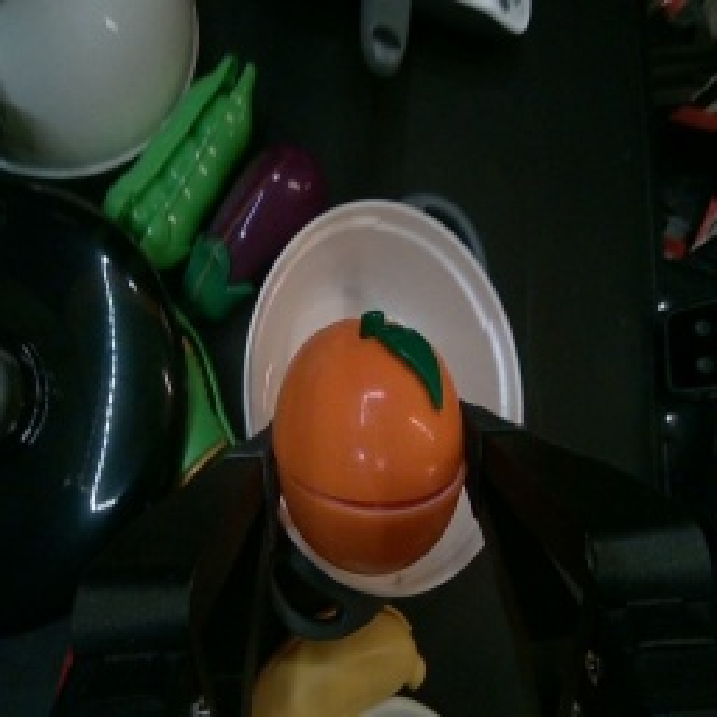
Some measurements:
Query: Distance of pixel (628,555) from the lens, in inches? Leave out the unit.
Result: 2.8
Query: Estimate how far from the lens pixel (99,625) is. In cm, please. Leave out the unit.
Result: 6.9
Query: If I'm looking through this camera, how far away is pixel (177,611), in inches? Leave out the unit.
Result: 2.7
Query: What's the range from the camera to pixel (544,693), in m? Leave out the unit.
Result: 0.098
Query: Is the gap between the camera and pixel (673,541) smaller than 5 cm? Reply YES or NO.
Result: NO.
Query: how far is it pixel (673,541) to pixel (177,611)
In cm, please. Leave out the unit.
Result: 8.1
